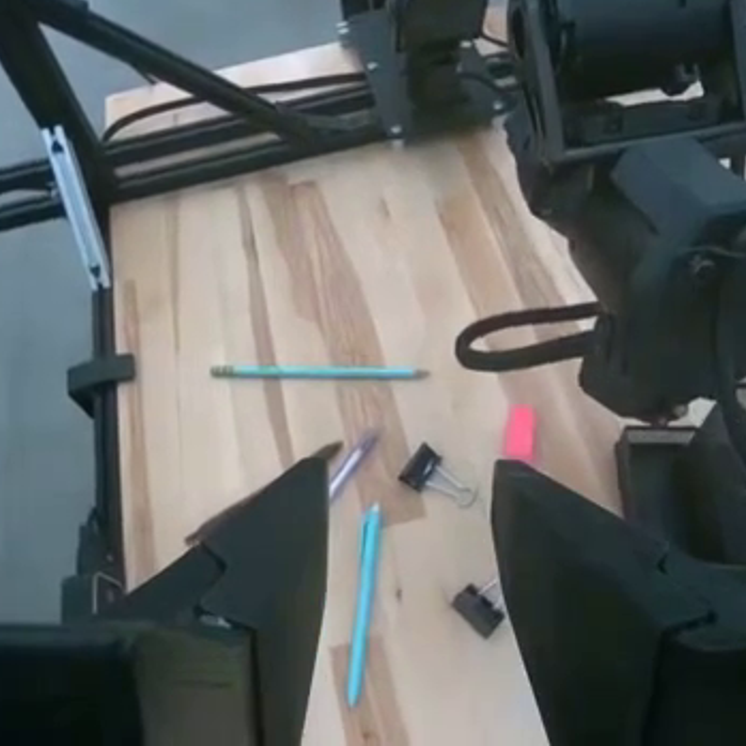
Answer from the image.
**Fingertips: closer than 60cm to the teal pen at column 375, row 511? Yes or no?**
yes

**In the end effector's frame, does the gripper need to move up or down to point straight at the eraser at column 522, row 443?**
You'd move down.

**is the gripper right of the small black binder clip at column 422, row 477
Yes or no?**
no

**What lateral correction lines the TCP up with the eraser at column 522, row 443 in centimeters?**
12.6cm to the right.

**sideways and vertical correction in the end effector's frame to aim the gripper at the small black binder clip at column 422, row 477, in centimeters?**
Go 4.7cm to the right and 21.2cm down.

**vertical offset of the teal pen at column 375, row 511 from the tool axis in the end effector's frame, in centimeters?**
Go 23.3cm down.

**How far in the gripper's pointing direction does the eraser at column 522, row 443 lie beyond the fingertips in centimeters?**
Close to 38.7cm.

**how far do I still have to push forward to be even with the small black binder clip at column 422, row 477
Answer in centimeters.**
Estimated 37.3cm.

